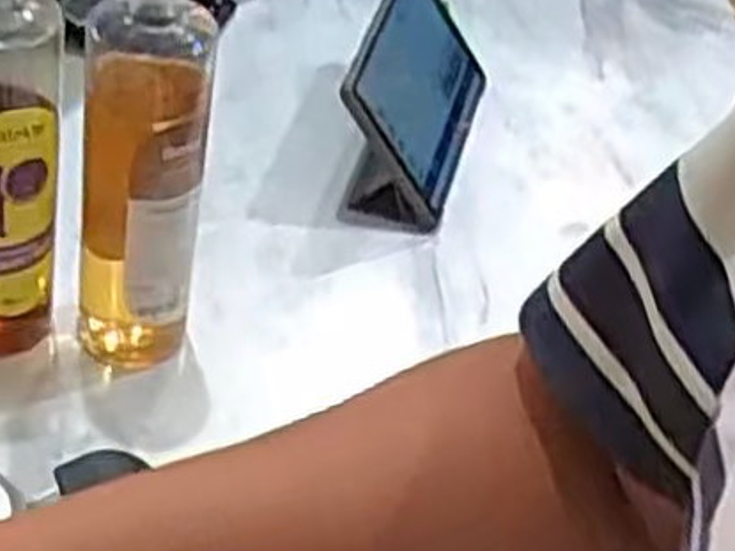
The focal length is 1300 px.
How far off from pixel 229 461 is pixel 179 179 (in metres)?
0.346

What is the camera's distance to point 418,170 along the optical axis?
3.160 feet

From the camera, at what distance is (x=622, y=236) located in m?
0.383

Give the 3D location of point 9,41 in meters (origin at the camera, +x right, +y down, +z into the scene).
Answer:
(-0.187, -0.123, 0.665)

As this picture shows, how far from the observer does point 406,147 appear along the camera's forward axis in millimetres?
955

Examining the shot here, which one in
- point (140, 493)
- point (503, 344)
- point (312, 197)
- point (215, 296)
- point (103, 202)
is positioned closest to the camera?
point (140, 493)

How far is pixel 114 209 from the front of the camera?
771 millimetres

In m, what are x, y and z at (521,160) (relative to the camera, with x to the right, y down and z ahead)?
(0.117, -0.090, 1.050)

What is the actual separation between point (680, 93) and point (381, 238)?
1.219 feet

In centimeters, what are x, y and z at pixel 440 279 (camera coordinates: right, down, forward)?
(4.8, 0.3, 91.4)

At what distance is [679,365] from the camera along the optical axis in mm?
373

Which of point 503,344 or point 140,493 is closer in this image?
point 140,493

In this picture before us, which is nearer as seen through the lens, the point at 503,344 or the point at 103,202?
the point at 503,344

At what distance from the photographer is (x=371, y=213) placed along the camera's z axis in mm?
935

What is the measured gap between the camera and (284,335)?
0.867 metres

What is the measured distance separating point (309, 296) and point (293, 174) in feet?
0.404

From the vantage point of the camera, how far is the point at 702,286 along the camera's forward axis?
1.199ft

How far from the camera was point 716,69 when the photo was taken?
3.916ft

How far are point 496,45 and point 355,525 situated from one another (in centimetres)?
81.3

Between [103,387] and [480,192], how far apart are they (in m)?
0.347

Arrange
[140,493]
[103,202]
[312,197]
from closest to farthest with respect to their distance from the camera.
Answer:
[140,493] → [103,202] → [312,197]

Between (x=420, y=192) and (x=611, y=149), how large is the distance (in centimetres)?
21.2
